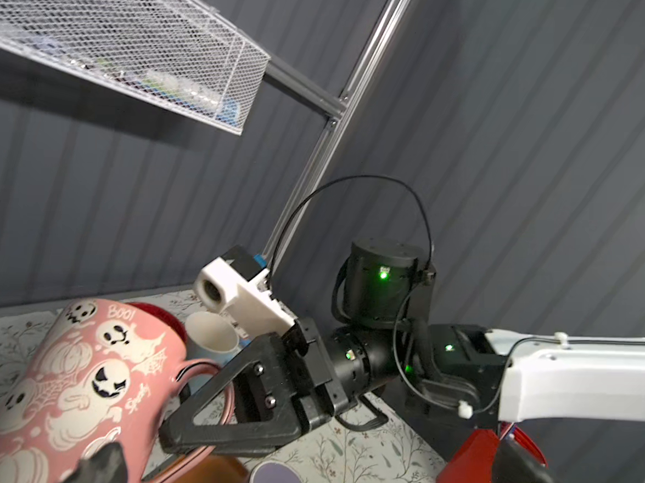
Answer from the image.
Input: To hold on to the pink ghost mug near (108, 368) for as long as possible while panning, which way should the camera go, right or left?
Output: left
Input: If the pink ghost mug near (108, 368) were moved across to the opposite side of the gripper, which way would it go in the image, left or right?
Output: right
